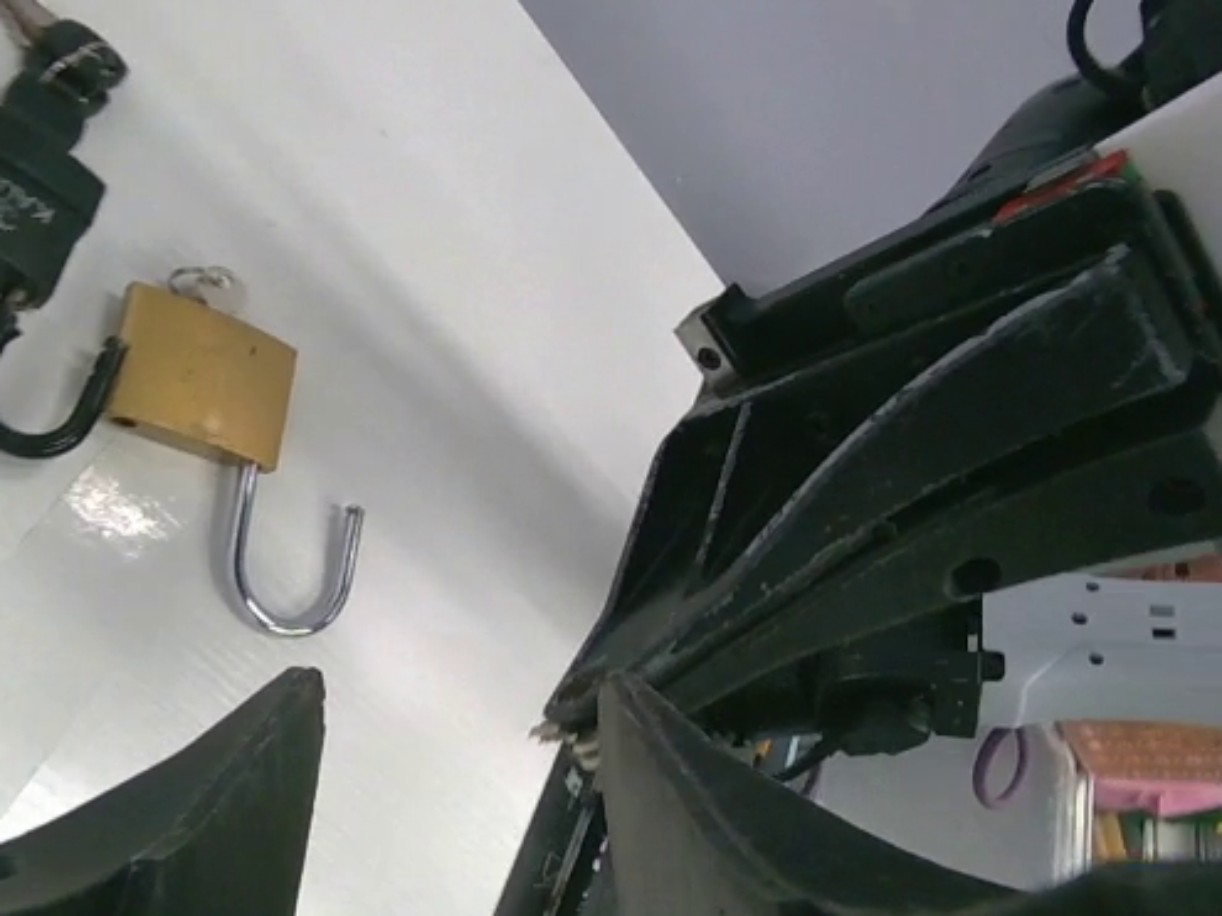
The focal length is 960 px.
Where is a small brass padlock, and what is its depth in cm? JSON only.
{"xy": [203, 381], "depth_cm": 34.3}
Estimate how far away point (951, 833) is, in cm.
70.2
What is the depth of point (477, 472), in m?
0.45
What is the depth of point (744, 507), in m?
0.20
